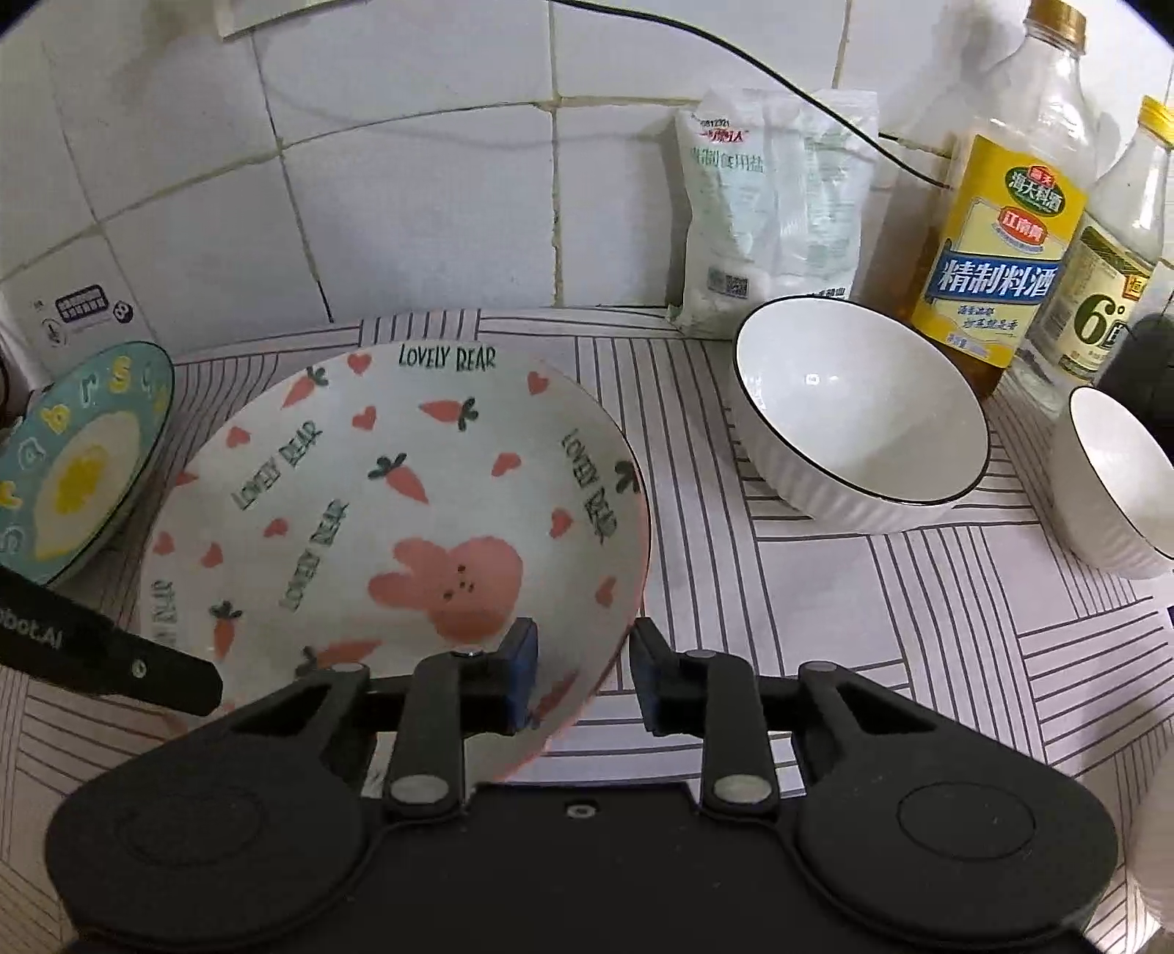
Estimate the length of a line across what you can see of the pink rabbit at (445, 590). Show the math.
Real span ≈ 3.2 cm
Opposite edges: (430, 619), (474, 538)
Span in pixels = √((474 − 430)² + (619 − 538)²) = 92 px
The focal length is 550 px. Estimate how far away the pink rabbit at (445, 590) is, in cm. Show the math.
Distance from the camera = focal length × real span ÷ span in pixels = 550 × 3.2 ÷ 92 = 19.1 cm
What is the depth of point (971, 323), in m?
0.241
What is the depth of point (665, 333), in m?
0.300
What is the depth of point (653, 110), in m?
0.220
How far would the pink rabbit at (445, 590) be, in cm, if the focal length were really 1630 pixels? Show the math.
Distance from the camera = focal length × real span ÷ span in pixels = 1630 × 3.2 ÷ 92 = 56.7 cm
